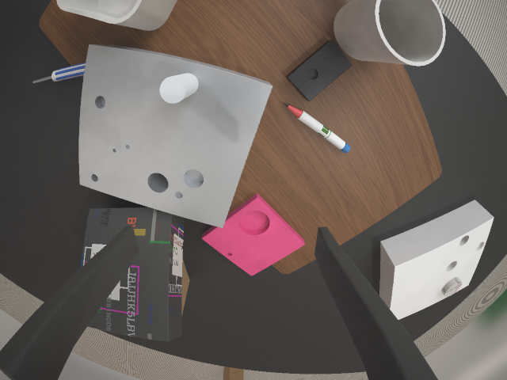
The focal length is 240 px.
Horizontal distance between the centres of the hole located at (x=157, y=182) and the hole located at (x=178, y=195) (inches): 1.0
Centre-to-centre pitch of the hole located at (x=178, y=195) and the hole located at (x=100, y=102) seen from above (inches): 5.0
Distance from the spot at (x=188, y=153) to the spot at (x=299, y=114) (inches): 4.7
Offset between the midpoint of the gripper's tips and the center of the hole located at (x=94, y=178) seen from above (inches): 6.3
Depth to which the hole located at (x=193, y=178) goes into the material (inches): 0.5
